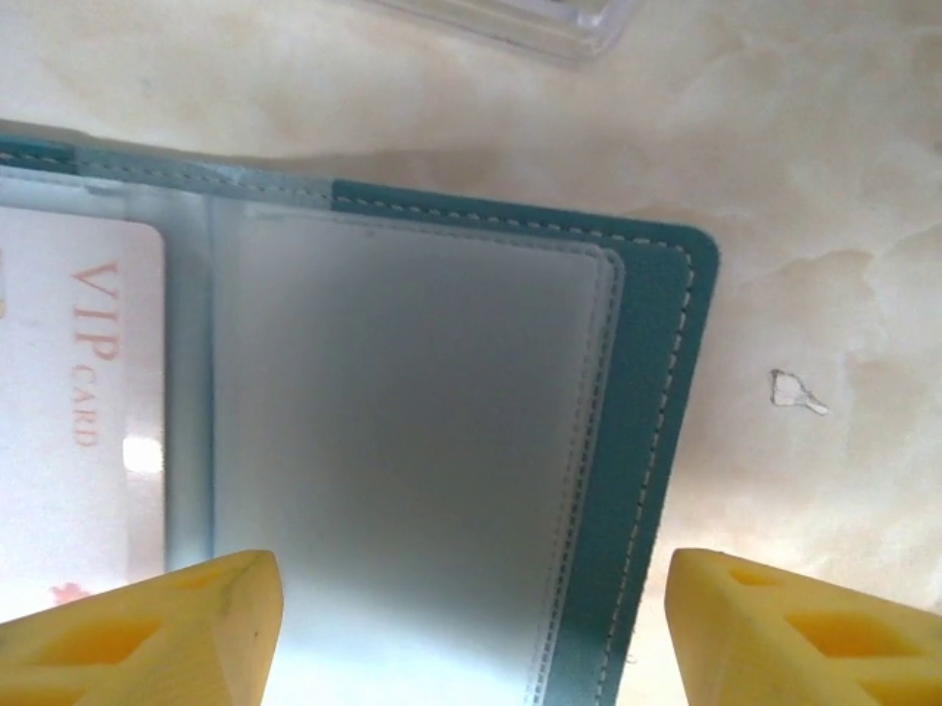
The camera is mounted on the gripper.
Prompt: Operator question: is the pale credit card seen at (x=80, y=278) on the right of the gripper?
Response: No

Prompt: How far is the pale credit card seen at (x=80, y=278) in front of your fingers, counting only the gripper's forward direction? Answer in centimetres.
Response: 1.5cm

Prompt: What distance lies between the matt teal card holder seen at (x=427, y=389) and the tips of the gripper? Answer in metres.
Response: 0.031m

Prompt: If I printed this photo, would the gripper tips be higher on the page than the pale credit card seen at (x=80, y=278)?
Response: No

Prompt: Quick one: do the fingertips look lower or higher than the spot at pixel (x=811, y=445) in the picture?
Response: Lower

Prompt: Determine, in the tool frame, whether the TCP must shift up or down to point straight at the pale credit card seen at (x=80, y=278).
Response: Up

